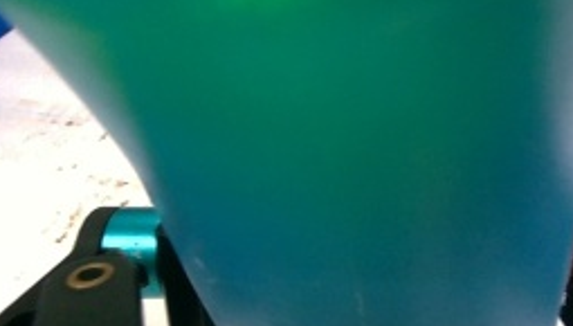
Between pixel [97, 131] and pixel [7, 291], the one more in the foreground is pixel [7, 291].
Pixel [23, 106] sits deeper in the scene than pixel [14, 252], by ninety-two millimetres.
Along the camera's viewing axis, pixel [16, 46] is three hundred ninety-two millimetres out.
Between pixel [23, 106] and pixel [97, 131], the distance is seventy-four millimetres.
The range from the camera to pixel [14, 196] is two hundred sixty-three millimetres.
